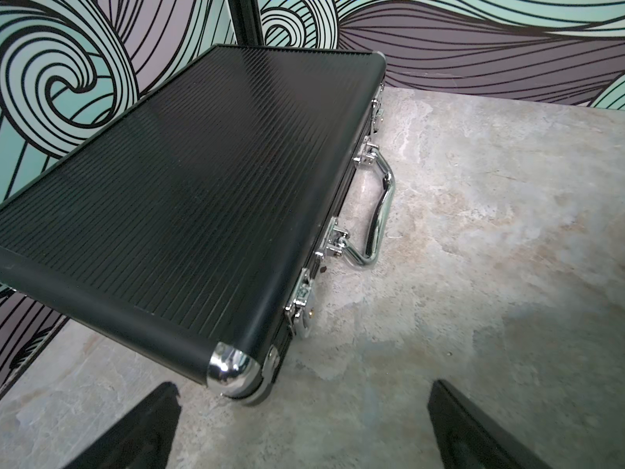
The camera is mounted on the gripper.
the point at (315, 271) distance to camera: 6 inches
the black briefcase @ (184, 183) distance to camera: 6 inches
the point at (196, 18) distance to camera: 12 inches
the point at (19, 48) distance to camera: 7 inches
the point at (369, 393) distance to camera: 6 inches
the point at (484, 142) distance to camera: 10 inches
